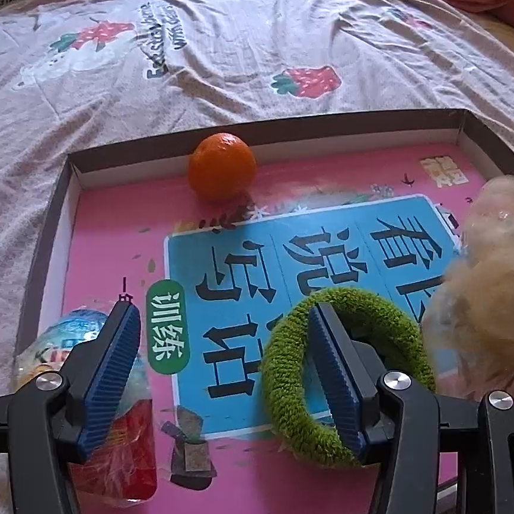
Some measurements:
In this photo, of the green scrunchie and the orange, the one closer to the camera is the green scrunchie.
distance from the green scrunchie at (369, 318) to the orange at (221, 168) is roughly 111 millimetres
